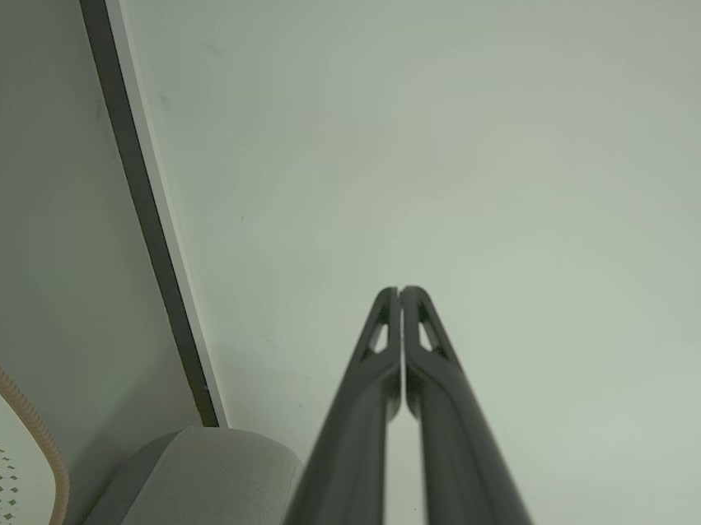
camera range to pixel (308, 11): 60 centimetres
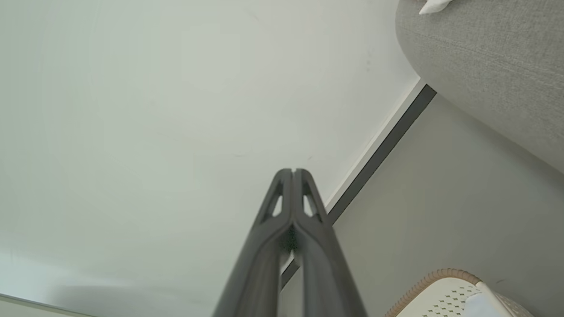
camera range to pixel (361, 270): 75 centimetres
